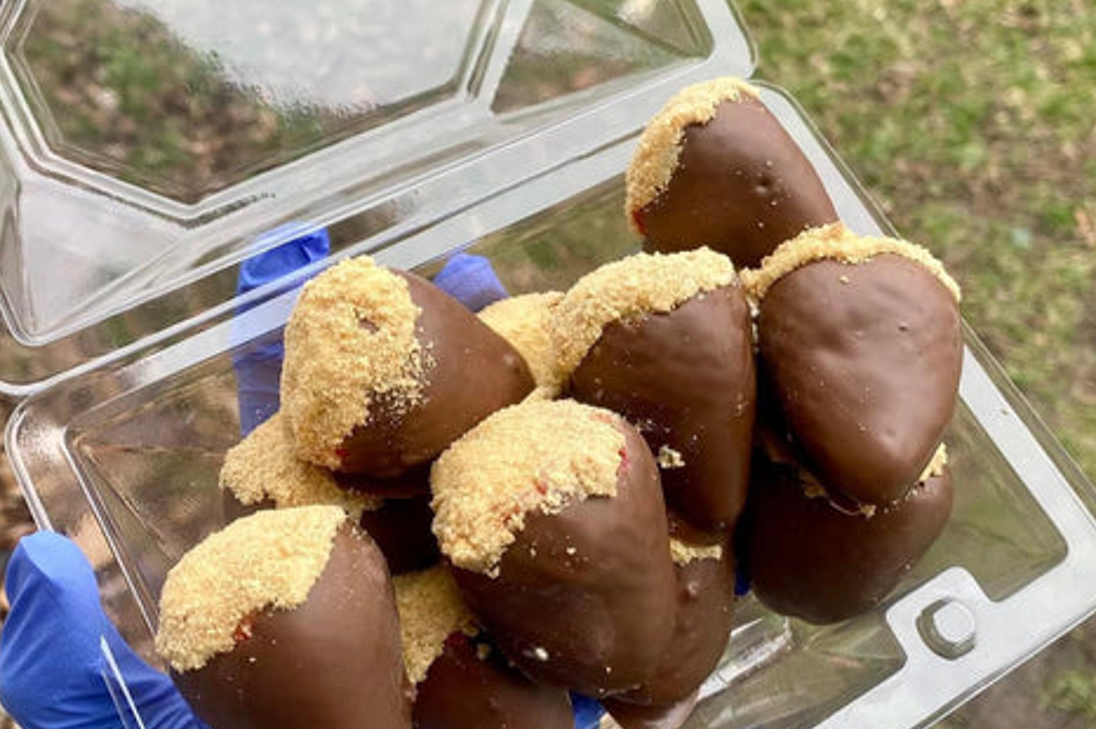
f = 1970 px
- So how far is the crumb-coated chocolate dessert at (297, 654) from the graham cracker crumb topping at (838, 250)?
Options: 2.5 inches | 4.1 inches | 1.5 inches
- 4.1 inches
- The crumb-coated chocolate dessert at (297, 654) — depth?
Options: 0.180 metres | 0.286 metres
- 0.286 metres
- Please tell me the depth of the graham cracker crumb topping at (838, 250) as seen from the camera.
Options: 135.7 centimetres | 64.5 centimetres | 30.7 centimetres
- 30.7 centimetres
